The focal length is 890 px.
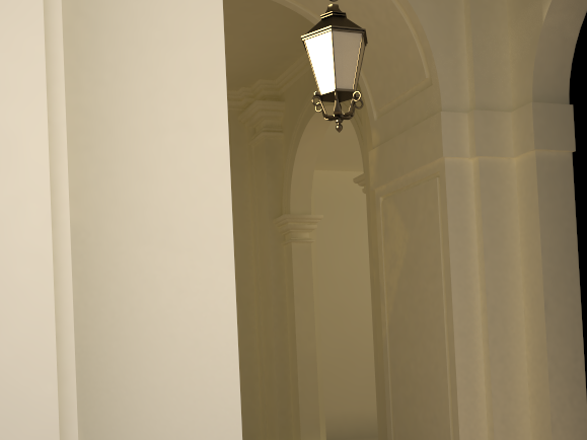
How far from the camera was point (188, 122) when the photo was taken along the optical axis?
9.10 feet

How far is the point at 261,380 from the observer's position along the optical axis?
15.1 m

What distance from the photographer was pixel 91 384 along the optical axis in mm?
2515

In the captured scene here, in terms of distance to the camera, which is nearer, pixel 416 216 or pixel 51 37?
pixel 51 37

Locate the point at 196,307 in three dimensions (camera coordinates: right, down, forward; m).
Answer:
(-0.29, 0.27, 2.67)

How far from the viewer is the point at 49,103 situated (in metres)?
2.26

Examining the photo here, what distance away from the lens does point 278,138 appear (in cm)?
1534

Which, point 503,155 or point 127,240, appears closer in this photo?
point 127,240

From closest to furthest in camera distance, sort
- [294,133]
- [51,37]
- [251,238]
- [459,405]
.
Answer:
[51,37]
[459,405]
[294,133]
[251,238]

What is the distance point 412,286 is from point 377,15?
8.72 feet

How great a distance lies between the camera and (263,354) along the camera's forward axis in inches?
596

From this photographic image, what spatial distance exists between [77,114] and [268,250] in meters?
12.4

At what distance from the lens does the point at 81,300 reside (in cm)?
255

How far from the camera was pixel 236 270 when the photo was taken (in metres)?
15.5

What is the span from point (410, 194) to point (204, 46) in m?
6.37

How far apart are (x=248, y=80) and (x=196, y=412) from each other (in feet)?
42.9

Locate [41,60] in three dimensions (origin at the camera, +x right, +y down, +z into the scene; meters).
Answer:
(-0.62, -0.39, 2.23)

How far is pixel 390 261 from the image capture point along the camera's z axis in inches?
369

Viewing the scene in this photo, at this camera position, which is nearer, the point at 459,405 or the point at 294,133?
the point at 459,405

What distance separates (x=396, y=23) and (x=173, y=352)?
6.81m

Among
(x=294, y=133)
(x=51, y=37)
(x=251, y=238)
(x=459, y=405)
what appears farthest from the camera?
(x=251, y=238)

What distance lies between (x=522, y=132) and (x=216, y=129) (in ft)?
20.2

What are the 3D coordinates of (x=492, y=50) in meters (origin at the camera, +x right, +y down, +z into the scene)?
(1.86, -1.57, 8.76)
